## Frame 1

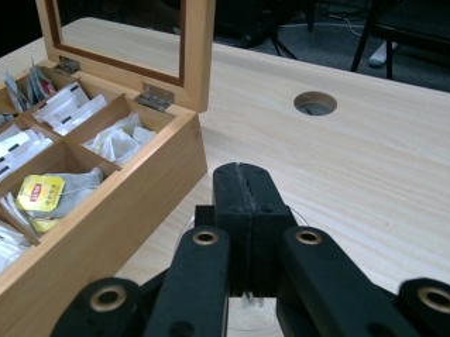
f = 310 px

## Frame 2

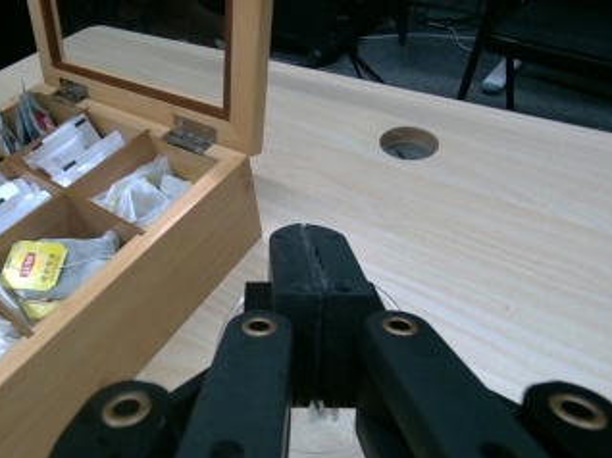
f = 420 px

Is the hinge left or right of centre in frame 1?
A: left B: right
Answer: A
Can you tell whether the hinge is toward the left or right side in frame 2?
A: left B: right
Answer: A
